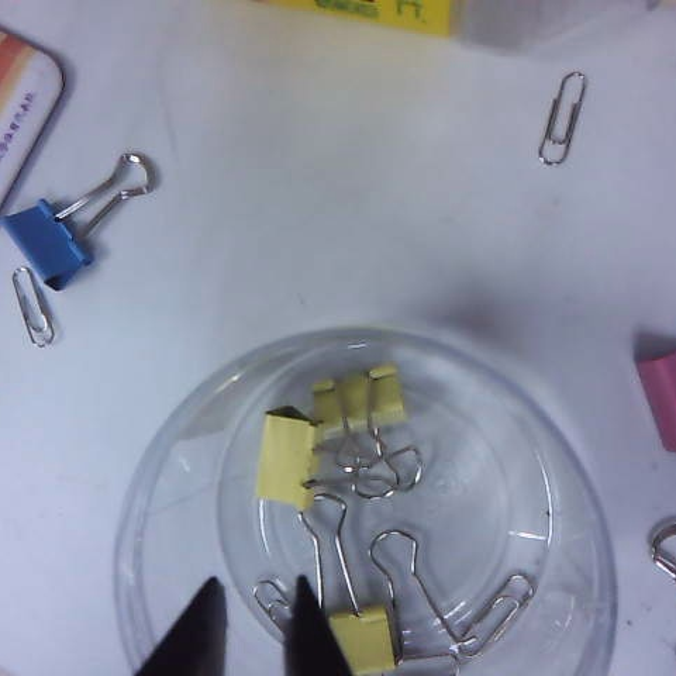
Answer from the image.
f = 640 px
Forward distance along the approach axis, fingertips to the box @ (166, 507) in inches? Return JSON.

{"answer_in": 3.1}

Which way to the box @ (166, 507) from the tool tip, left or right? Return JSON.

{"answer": "left"}

